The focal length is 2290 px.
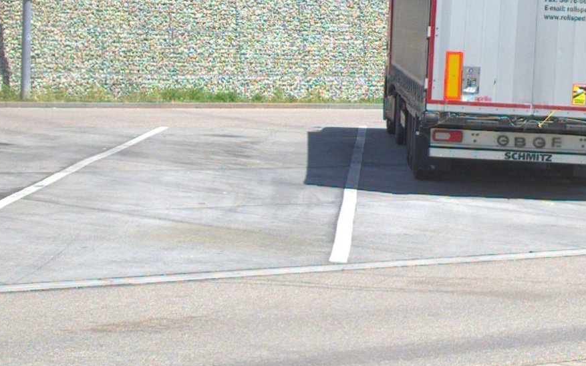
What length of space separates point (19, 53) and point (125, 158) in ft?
60.9

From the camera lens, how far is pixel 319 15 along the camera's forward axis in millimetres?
54630

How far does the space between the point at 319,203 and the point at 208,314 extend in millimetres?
10232

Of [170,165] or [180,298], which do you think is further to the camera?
[170,165]

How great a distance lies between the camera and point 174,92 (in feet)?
165

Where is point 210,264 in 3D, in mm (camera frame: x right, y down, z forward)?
(-668, 660, 18663)

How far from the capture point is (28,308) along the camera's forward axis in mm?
15016

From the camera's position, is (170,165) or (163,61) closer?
(170,165)

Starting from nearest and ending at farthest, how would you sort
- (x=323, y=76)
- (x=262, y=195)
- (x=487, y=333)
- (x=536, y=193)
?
(x=487, y=333)
(x=262, y=195)
(x=536, y=193)
(x=323, y=76)

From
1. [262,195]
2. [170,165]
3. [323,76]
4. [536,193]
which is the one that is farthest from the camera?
[323,76]

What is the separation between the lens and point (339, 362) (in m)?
11.9

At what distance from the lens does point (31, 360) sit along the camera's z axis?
1215cm

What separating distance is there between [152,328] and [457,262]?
19.7 ft

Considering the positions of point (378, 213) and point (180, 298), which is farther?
point (378, 213)

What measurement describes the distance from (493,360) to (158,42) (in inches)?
1552

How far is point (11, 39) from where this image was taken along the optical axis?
48541mm

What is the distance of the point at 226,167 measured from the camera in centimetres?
2980

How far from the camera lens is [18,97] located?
154ft

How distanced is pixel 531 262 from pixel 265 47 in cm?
3409

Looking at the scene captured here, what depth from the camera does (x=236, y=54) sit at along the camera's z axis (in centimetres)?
5270

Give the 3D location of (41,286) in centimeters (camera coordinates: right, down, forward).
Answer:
(-183, 75, 1672)

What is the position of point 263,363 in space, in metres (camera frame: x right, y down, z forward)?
(-0.15, 0.93, 11.93)

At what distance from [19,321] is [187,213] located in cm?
880
